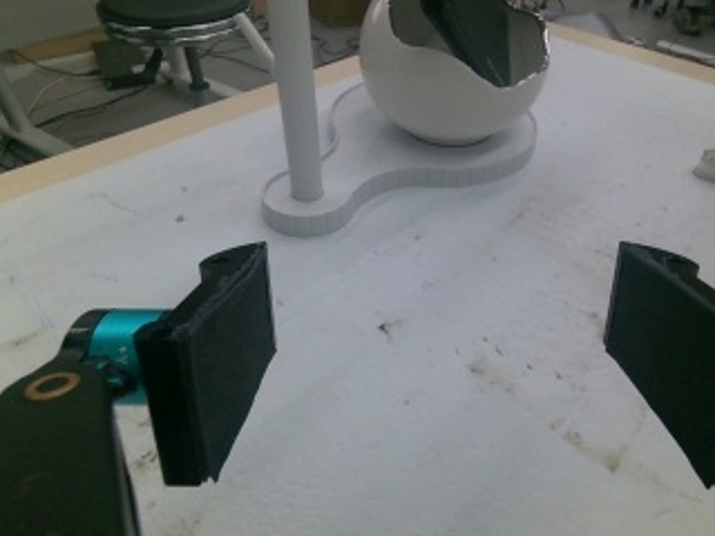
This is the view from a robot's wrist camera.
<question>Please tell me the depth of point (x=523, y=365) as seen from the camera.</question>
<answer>0.231 meters</answer>
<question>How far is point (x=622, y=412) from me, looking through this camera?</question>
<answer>0.211 meters</answer>
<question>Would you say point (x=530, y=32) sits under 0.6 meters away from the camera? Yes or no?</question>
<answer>yes</answer>
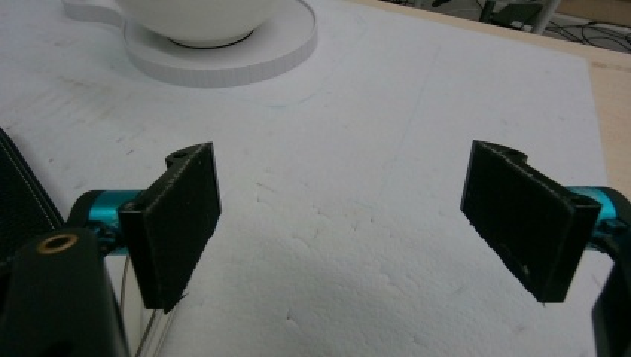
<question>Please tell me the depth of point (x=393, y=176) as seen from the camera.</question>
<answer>0.189 meters</answer>
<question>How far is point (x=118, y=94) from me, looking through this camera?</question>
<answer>0.233 meters</answer>
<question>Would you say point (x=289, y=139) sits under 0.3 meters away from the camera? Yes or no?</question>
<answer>yes</answer>
